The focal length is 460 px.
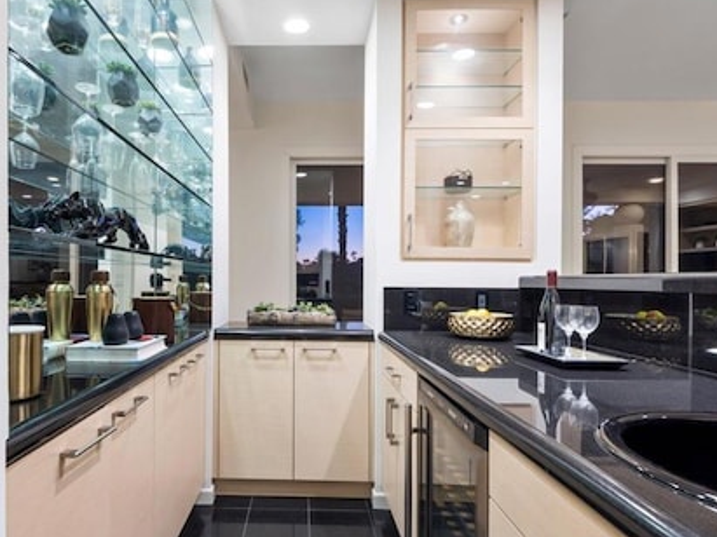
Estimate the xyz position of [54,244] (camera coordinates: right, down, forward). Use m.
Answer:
(-0.88, -0.07, 1.22)

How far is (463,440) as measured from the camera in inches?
47.2

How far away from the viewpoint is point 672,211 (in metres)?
4.39

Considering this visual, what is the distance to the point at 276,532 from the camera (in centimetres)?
208

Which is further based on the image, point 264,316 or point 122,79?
point 264,316

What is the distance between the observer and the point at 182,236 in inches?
91.1

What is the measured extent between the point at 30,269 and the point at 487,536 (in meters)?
1.45

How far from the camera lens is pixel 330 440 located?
94.5 inches

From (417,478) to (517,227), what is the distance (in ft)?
4.66

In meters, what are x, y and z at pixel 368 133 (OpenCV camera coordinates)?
(0.04, -0.76, 2.64)

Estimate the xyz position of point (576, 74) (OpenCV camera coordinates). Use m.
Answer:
(1.61, -1.48, 3.78)

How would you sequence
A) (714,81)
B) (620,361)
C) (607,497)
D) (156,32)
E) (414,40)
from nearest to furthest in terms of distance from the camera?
(607,497), (620,361), (156,32), (414,40), (714,81)

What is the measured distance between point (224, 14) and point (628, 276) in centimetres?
228

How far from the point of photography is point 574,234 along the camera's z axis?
432 centimetres

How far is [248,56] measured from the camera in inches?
124

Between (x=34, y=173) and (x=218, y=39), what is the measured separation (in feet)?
5.45

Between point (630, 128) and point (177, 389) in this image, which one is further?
point (630, 128)

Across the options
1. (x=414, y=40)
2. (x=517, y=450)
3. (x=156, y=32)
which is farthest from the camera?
(x=414, y=40)

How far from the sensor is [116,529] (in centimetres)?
113

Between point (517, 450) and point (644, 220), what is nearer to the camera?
point (517, 450)

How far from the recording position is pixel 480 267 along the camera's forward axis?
2496mm

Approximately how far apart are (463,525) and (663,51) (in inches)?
142

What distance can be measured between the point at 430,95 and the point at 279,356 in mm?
1592
